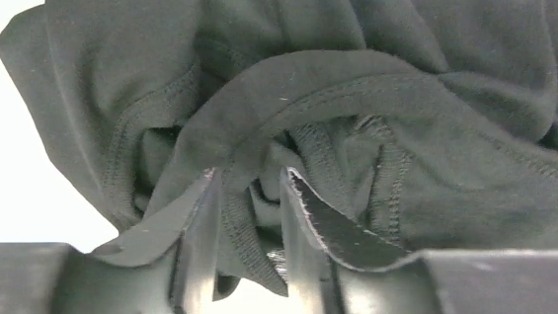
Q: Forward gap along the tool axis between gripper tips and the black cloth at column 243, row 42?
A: Approximately 48 mm.
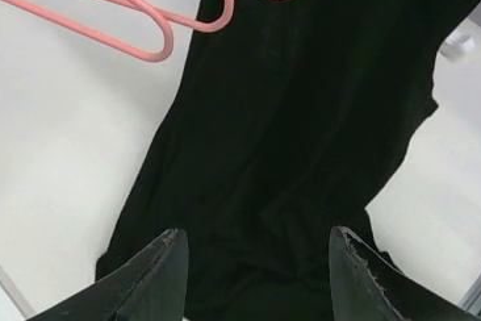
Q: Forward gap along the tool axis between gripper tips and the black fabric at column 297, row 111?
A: Approximately 250 mm.
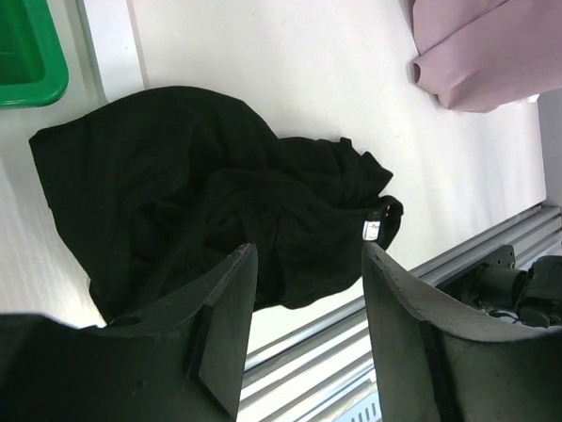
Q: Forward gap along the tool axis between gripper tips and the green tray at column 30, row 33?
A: Approximately 125 mm.
